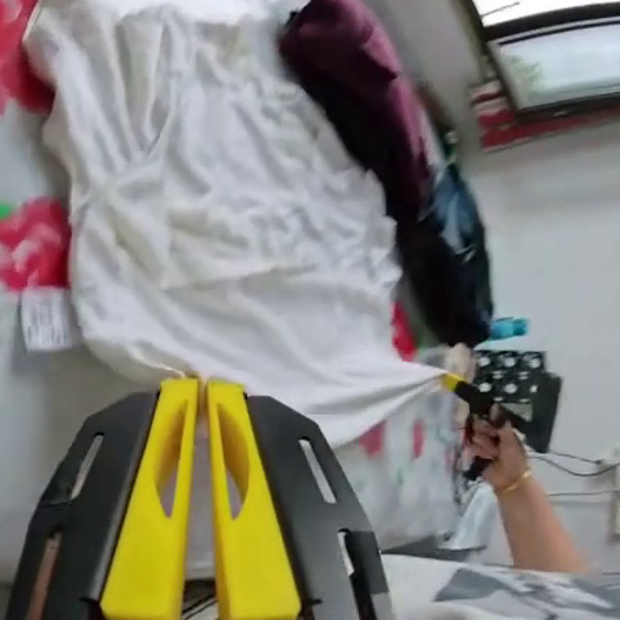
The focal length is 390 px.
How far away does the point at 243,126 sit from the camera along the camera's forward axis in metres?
0.50

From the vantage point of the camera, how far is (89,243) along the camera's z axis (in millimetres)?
266

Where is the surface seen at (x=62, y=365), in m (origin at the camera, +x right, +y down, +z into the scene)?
(-0.174, 0.035, 0.234)

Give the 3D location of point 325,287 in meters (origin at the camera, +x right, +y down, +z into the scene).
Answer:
(0.023, -0.033, 0.583)

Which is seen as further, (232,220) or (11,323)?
(232,220)

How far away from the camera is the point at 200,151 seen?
416 mm

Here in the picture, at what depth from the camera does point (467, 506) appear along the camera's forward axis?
152.6cm

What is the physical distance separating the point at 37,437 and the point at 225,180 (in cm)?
34.8

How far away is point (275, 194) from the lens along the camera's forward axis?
0.53 metres

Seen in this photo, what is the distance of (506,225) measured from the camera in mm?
2145

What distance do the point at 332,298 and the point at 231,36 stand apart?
0.45 metres

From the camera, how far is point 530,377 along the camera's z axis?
172.7 cm

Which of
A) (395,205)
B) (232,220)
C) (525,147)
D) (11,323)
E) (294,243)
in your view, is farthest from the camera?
(525,147)

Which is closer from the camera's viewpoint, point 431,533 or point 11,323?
point 11,323

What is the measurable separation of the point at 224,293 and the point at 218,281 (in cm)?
1.5

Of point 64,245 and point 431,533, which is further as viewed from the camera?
point 431,533

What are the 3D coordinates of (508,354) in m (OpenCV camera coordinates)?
(0.979, 0.177, 1.807)

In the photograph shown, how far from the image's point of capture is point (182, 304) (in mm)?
349

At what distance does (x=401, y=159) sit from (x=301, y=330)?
0.52 meters

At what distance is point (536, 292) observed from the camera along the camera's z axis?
193.0cm

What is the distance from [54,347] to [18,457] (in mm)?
83

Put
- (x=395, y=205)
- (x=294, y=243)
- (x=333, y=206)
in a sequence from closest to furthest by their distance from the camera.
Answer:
1. (x=294, y=243)
2. (x=333, y=206)
3. (x=395, y=205)

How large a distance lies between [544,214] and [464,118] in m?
0.79
